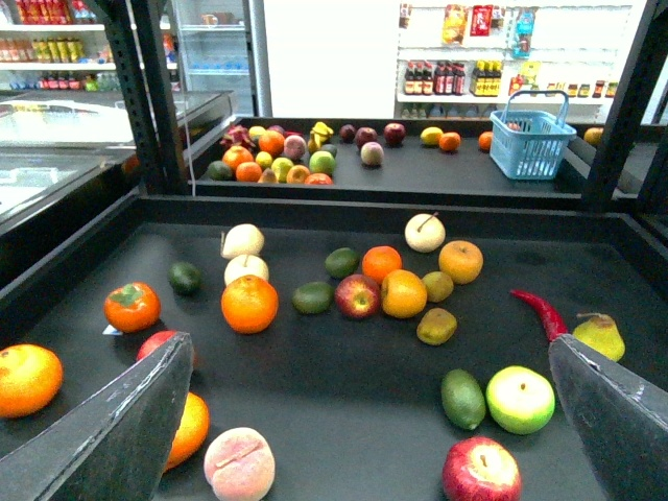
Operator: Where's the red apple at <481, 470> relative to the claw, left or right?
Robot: Right.
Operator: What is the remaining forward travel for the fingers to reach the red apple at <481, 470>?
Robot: ~189 mm.
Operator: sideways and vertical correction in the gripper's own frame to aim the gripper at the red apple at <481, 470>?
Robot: 148 mm right and 345 mm down.
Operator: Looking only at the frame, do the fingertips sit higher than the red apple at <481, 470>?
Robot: Yes.
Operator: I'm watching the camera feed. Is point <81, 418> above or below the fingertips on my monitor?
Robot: Below.
